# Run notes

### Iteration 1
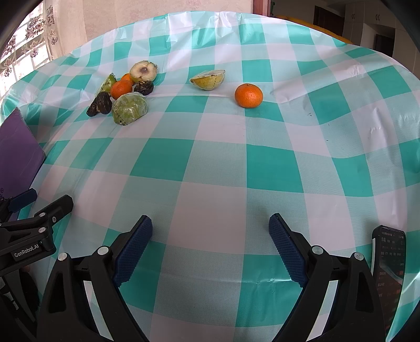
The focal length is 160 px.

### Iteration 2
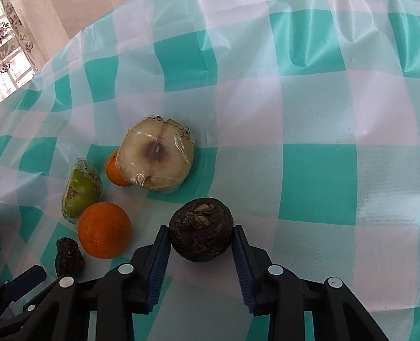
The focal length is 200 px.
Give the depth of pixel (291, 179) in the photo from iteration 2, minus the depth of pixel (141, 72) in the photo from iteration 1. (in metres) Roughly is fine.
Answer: -0.14 m
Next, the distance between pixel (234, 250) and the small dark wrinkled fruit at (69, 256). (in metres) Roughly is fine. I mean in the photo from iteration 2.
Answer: About 0.13 m
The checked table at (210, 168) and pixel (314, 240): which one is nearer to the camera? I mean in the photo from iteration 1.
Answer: Pixel (314, 240)
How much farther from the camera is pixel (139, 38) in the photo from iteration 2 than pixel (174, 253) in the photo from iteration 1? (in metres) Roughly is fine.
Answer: 0.06 m
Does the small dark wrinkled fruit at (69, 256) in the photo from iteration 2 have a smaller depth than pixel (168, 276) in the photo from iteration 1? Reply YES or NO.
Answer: NO
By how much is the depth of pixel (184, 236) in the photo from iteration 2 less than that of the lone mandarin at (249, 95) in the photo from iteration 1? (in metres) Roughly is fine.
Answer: 0.09 m
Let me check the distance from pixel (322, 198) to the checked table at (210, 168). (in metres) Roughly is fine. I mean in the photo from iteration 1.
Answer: About 0.12 m
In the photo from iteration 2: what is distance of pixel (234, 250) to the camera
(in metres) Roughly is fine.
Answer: About 0.11 m
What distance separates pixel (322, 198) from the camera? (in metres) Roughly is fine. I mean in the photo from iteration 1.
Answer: About 0.13 m
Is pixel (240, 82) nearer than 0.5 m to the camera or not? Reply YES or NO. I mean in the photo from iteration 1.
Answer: YES
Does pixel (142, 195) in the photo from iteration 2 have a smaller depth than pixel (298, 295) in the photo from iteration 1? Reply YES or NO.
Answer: NO
